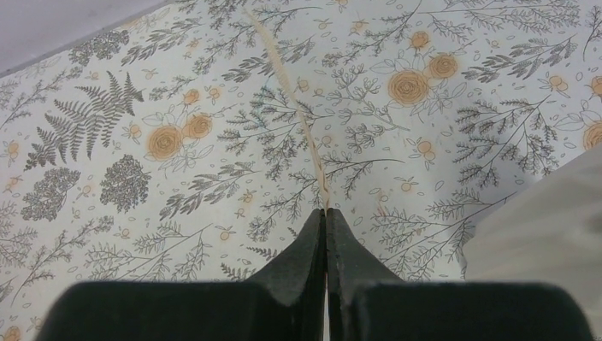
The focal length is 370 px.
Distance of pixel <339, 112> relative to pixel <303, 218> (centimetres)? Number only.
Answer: 11.1
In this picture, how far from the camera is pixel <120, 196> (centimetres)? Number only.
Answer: 39.9
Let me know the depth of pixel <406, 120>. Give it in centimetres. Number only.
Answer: 35.0
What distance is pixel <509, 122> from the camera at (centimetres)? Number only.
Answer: 32.7
